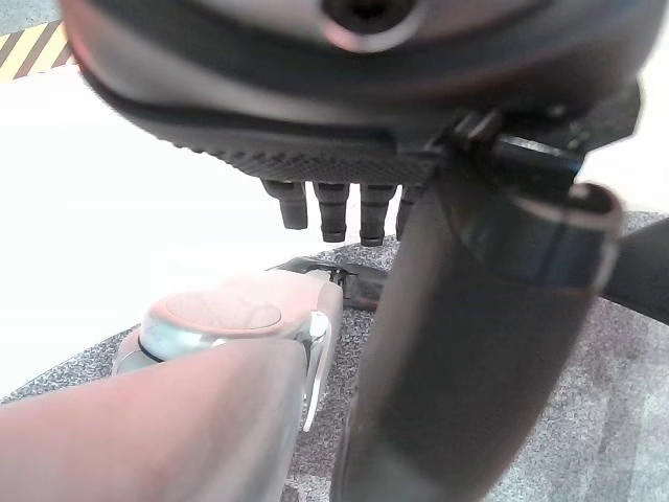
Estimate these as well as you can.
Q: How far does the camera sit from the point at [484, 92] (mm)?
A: 48 mm.
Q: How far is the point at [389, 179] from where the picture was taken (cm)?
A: 7.8 cm.
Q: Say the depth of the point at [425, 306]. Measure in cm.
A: 6.5 cm.
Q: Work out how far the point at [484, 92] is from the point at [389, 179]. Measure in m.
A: 0.033 m.
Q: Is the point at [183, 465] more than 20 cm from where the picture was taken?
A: No.
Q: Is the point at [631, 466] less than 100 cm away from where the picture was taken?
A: Yes.
